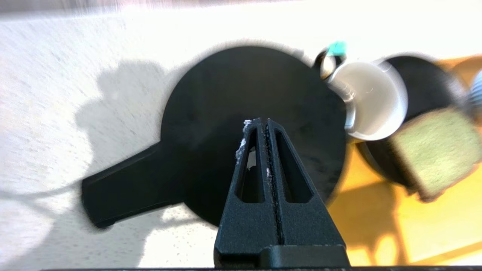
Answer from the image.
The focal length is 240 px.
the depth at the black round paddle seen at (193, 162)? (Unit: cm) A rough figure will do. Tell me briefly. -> 14 cm, roughly.
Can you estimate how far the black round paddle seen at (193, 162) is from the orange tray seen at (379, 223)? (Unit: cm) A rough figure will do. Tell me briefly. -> I'd say 33 cm.
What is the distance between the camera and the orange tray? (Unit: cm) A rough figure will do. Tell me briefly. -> Maybe 35 cm.
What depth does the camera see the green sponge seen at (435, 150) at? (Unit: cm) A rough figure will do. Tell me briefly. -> Estimated at 33 cm.
